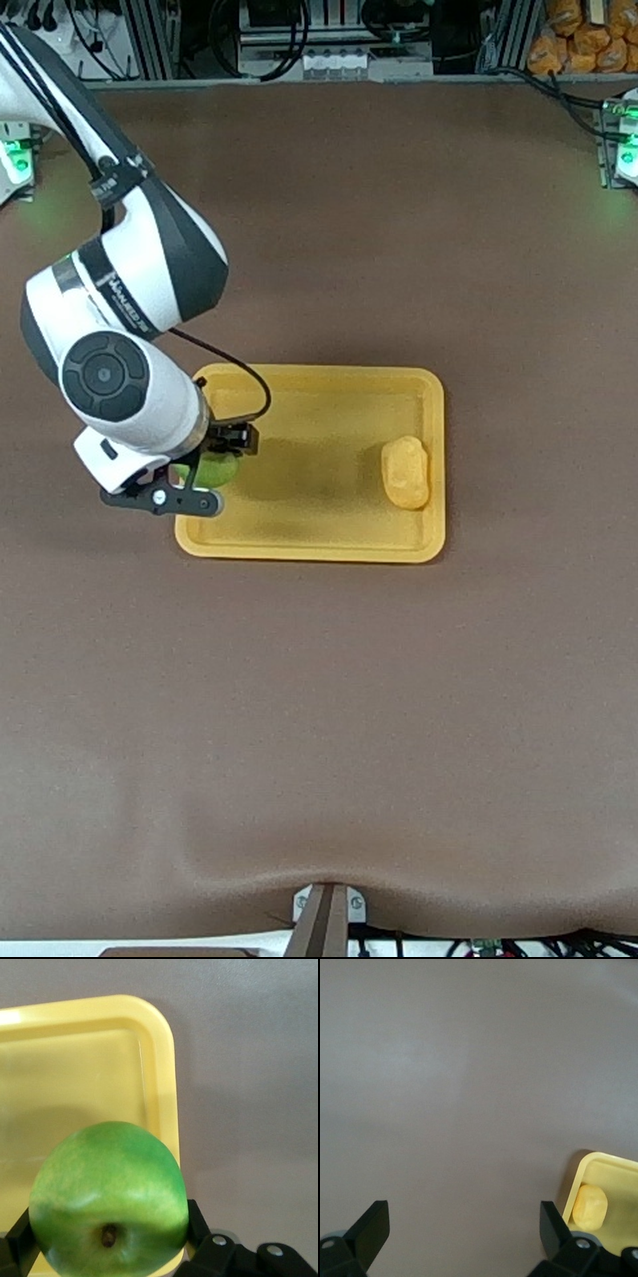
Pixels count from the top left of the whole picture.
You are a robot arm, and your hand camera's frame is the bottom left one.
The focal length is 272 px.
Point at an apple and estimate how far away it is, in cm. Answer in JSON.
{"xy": [109, 1200], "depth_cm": 10.9}
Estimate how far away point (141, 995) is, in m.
0.205
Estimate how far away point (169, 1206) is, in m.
0.115
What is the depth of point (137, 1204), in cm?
11.0
